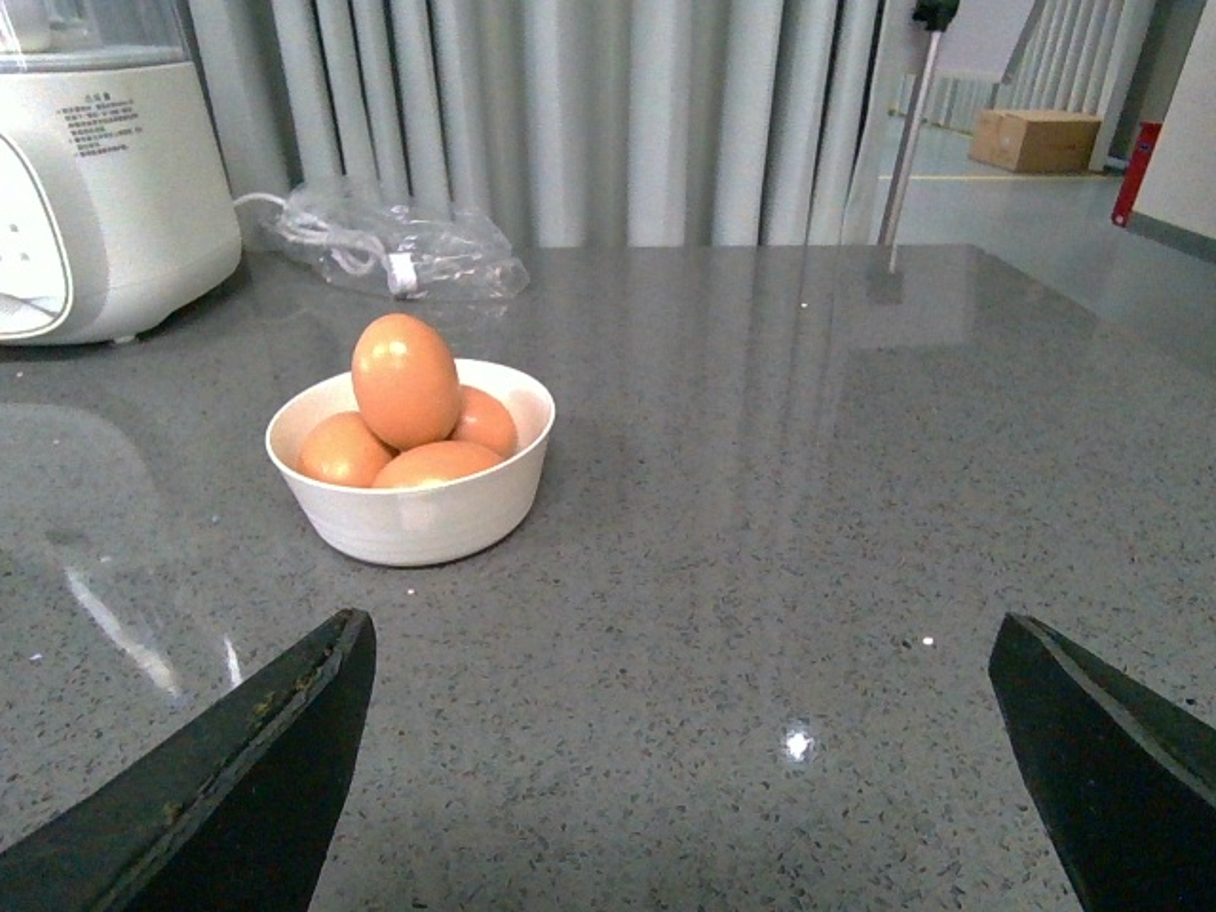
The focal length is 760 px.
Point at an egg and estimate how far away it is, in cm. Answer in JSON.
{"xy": [403, 380], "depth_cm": 30.1}
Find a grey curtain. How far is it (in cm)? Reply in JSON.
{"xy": [572, 114], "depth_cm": 69.3}
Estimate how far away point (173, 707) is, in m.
0.25
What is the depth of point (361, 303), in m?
0.60
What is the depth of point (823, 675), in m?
0.26
